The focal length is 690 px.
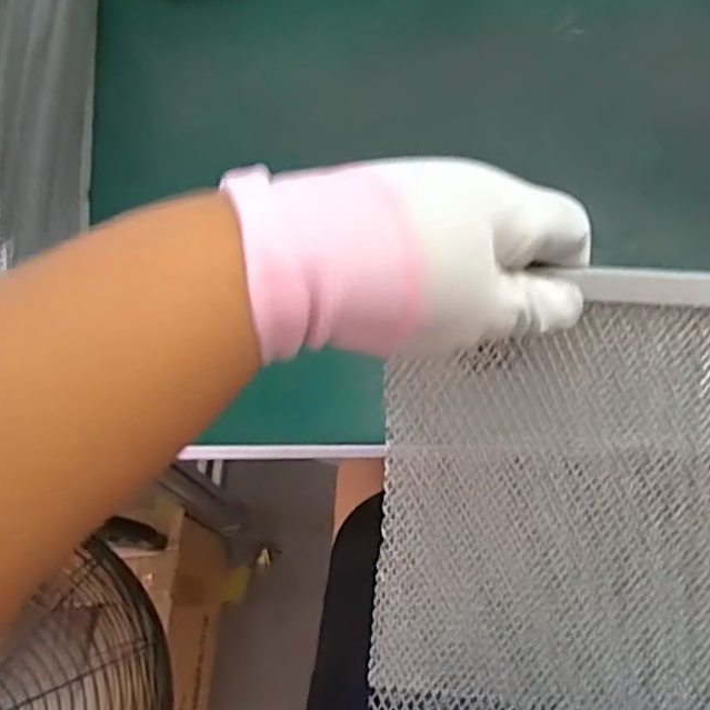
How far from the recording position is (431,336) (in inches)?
9.00

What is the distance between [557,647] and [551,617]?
0.013m

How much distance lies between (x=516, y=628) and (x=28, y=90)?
0.471 meters

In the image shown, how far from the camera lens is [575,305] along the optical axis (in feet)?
0.846

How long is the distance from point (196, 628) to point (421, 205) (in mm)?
1003

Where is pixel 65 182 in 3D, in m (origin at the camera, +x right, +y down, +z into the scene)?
(-0.204, -0.123, 0.540)

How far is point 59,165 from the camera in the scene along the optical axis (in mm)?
538

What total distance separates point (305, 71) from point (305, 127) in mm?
47

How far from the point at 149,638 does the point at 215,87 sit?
0.601 metres

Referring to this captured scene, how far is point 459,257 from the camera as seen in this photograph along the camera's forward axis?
0.720ft

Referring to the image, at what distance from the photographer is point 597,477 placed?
0.298m

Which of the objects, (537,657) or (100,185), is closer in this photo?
(537,657)

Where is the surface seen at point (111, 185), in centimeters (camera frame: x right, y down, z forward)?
(-18.1, -12.9, 57.0)

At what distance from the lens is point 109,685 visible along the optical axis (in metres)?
0.771

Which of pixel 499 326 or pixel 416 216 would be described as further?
pixel 499 326

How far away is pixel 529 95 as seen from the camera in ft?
1.894

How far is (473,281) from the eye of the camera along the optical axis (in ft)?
0.737

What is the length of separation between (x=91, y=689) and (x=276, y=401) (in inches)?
18.98

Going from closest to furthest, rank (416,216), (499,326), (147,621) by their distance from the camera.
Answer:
(416,216)
(499,326)
(147,621)

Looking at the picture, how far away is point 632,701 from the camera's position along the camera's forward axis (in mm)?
285

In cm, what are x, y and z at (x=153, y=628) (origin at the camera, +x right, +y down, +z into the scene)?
(-22.7, 32.0, 83.2)

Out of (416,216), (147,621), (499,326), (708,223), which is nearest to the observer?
(416,216)

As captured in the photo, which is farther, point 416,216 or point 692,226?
point 692,226
